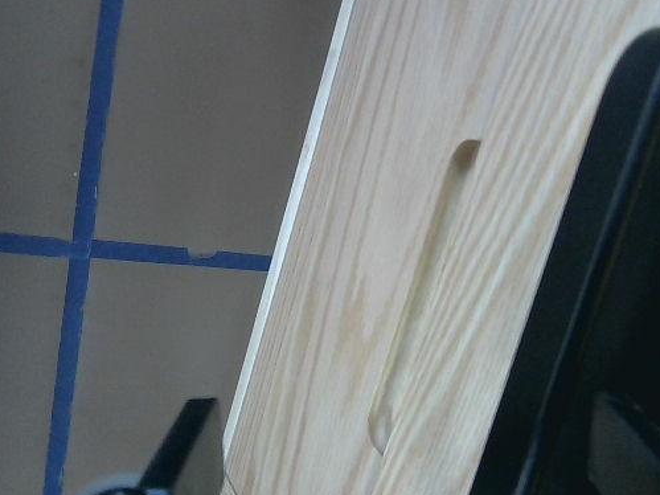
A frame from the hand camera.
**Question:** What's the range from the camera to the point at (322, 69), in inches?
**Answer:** 13.8

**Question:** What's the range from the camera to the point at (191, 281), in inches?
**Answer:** 13.7

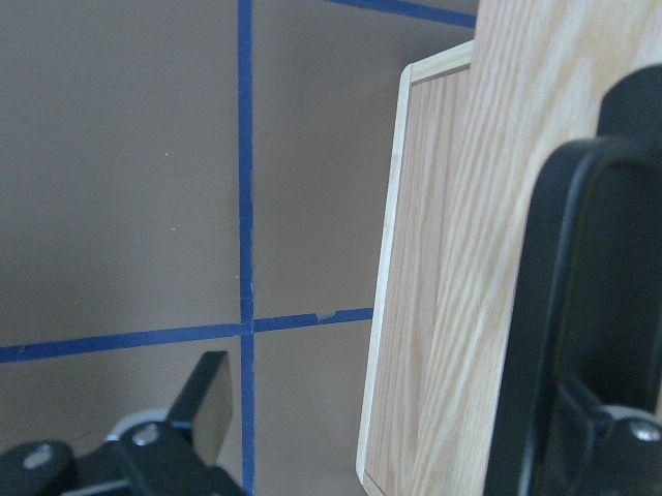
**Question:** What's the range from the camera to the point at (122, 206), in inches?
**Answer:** 11.9

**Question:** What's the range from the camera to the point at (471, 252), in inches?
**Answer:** 9.0

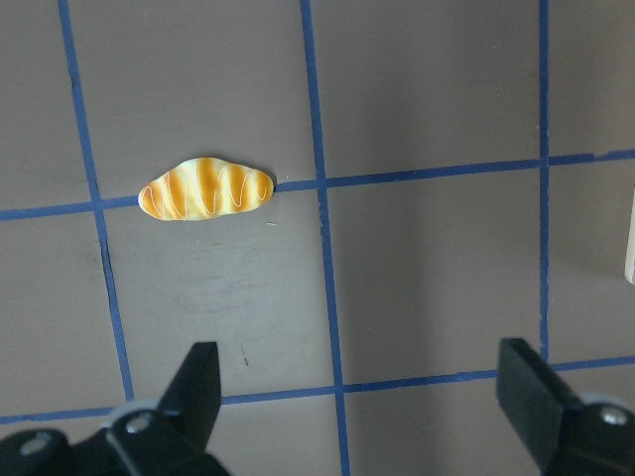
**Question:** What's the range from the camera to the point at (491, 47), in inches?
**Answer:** 18.4

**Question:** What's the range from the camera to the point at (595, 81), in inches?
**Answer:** 18.7

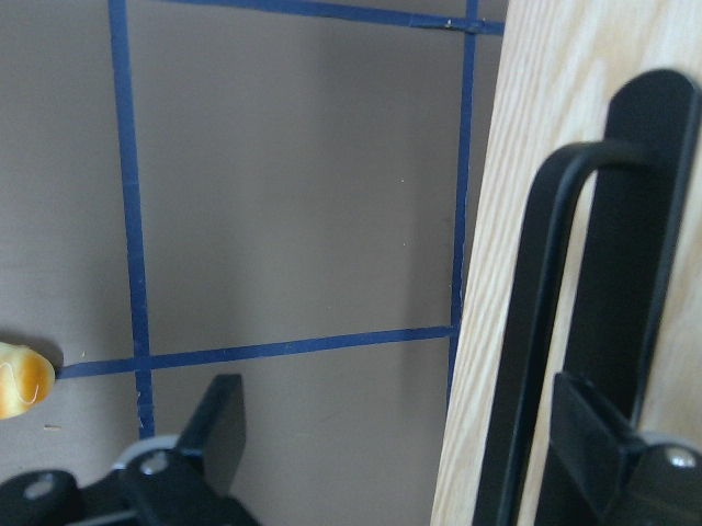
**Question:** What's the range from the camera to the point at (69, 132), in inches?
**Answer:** 12.0

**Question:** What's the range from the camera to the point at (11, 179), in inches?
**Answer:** 11.8

